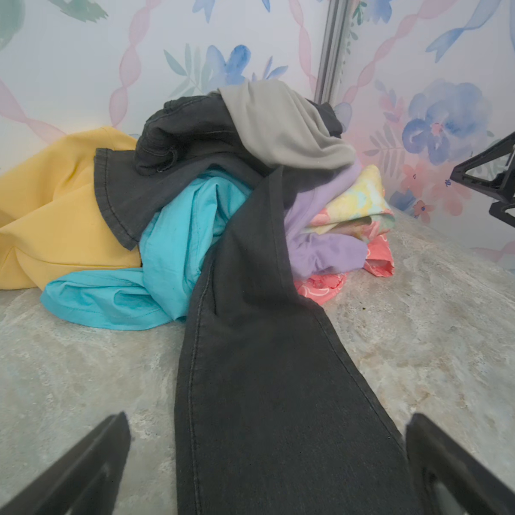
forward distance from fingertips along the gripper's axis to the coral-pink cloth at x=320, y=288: 0.264m.
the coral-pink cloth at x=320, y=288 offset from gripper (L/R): 0.074m right.
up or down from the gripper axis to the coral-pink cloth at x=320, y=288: Down.
